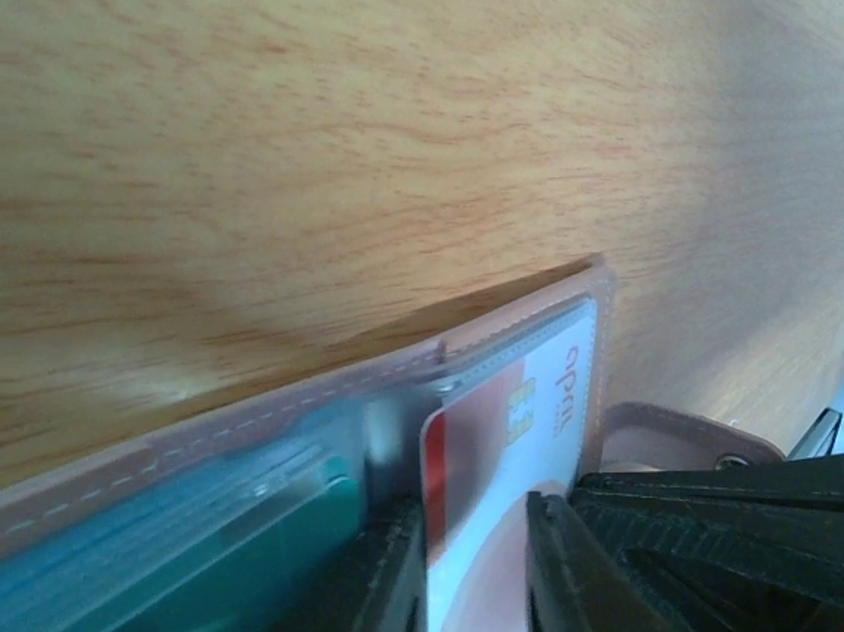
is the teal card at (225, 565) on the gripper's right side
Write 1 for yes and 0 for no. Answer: 0
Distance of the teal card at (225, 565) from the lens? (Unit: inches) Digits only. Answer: 2.8
